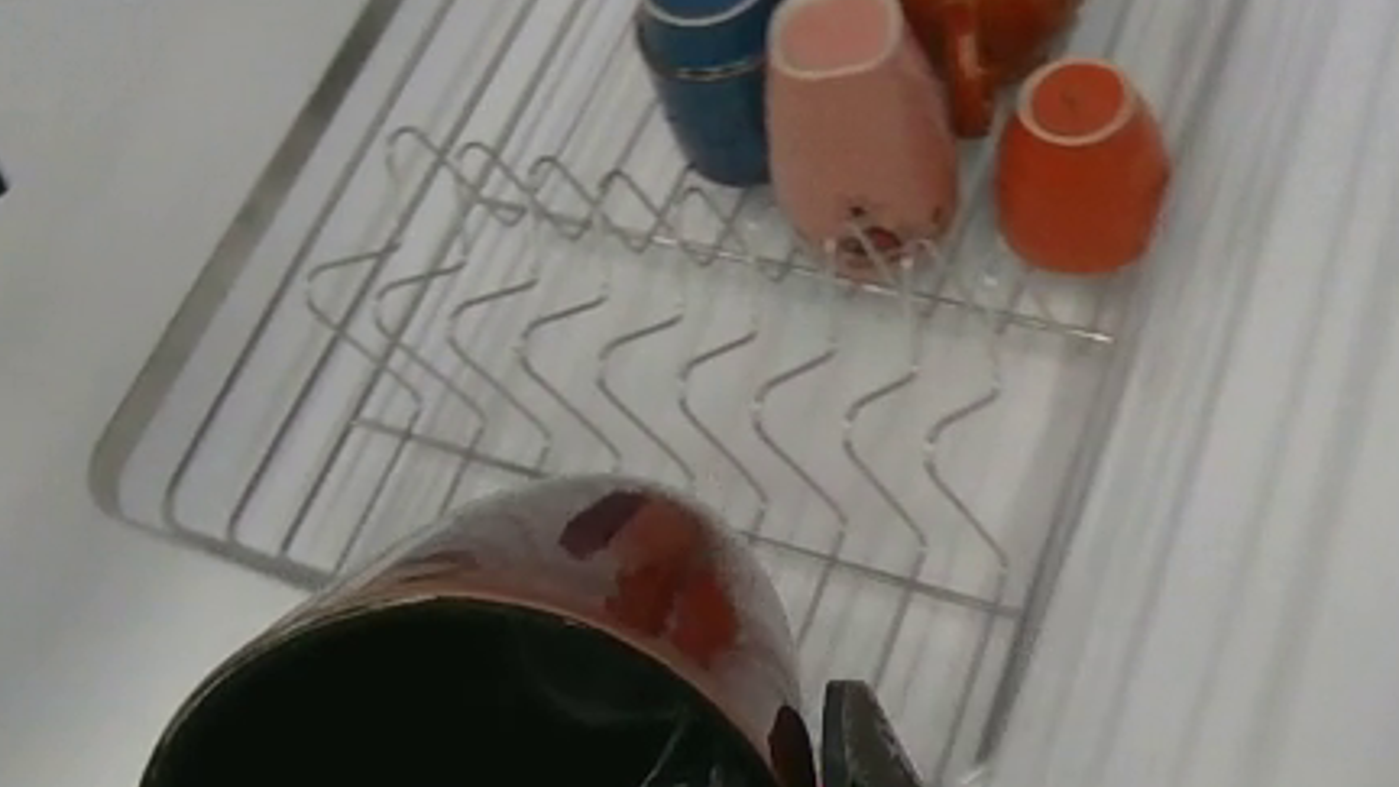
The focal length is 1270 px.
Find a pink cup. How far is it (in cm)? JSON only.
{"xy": [859, 105], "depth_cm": 41.1}
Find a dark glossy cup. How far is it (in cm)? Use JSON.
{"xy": [383, 765], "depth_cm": 15.2}
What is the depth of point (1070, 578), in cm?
44.5
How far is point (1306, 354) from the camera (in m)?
0.461
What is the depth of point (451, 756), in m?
0.160
